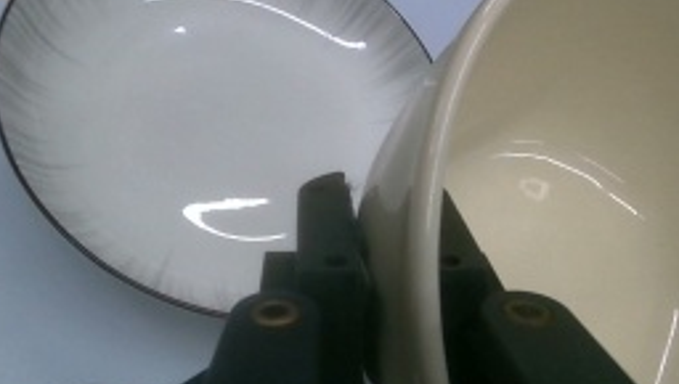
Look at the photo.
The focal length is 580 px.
estimated depth of point x=574, y=345 (centimetres) = 6.3
sensor-to-grey-rimmed plate at x=189, y=94 distance (centimetres) = 23.0
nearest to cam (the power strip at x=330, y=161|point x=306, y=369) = no power strip in view
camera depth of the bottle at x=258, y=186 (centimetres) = no bottle visible
